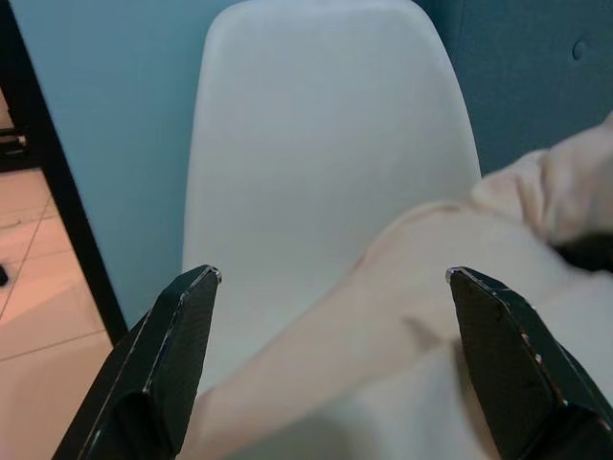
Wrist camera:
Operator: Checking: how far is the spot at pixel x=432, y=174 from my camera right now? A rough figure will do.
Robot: 0.42 m
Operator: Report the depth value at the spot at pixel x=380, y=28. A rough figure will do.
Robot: 0.40 m
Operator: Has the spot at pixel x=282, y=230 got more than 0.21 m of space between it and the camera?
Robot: yep
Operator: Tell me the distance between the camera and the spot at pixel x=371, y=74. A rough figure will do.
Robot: 0.40 m
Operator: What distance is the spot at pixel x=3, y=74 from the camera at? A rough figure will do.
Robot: 0.35 m
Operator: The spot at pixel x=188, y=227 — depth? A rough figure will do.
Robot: 0.39 m
